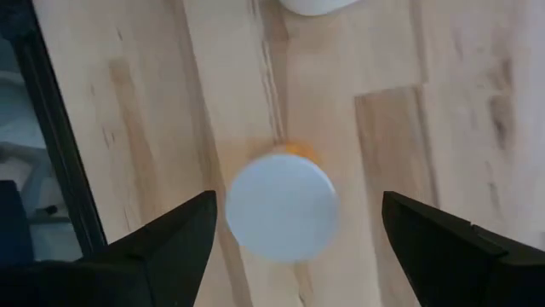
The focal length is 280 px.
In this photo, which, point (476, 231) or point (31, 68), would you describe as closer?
point (476, 231)

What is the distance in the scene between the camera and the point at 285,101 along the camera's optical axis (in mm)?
164

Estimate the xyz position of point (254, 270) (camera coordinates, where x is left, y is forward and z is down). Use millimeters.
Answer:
(15, 184, 78)

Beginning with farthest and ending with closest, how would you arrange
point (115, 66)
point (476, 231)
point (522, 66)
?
1. point (115, 66)
2. point (522, 66)
3. point (476, 231)

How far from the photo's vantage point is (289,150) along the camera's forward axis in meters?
0.159

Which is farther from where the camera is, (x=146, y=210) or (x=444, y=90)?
(x=146, y=210)

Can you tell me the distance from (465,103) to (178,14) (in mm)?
174

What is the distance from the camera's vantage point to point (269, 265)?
7.18 inches

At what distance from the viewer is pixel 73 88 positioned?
176mm

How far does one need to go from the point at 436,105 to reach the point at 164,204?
0.585 ft

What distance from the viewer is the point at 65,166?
18.4 centimetres

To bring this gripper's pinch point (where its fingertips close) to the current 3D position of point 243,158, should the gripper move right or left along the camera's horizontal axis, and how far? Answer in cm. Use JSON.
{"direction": "left", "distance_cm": 3.2}

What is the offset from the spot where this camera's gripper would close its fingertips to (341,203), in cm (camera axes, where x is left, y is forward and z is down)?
(-3.0, 6.2, 1.2)

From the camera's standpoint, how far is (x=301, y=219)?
0.340 feet

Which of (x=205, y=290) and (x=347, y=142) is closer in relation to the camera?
(x=347, y=142)

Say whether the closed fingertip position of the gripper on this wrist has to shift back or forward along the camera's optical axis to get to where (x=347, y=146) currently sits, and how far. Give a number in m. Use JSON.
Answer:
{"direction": "forward", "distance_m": 0.056}

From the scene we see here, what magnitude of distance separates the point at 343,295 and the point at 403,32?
0.165 metres

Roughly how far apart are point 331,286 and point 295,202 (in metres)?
0.108

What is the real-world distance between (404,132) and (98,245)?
0.711ft

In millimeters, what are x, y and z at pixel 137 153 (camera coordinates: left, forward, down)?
(91, 179, -1)

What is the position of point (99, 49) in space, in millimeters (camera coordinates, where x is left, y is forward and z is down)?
(111, 170, -66)

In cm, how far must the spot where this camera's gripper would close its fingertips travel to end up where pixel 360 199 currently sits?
7.3

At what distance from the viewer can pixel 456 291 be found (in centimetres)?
6.8

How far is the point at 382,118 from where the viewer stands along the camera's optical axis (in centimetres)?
16.0

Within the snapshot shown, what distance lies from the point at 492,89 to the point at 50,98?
0.880 feet

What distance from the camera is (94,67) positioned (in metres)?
0.172

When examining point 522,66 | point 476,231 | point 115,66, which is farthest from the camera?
point 115,66
